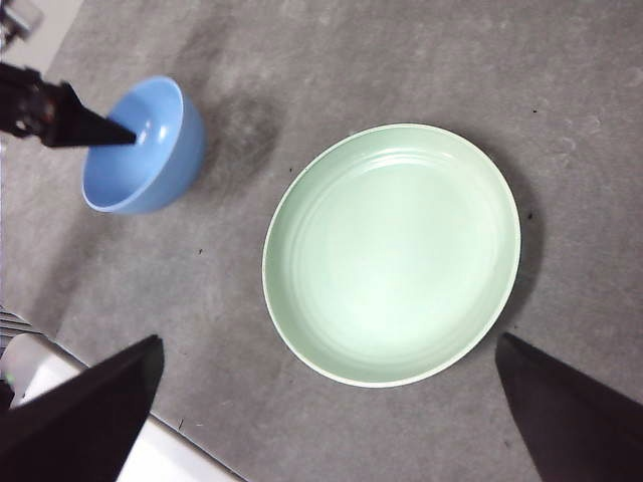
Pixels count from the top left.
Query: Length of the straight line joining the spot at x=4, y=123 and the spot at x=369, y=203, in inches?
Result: Approx. 11.9 inches
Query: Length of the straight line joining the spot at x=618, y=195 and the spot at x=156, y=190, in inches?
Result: Approx. 13.8 inches
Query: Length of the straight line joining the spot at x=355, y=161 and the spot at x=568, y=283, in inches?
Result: Approx. 7.1 inches
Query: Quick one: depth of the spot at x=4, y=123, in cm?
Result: Approx. 36.6 centimeters
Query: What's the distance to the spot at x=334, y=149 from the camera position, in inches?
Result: Approx. 14.6 inches
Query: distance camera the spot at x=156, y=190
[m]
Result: Approx. 0.393 meters
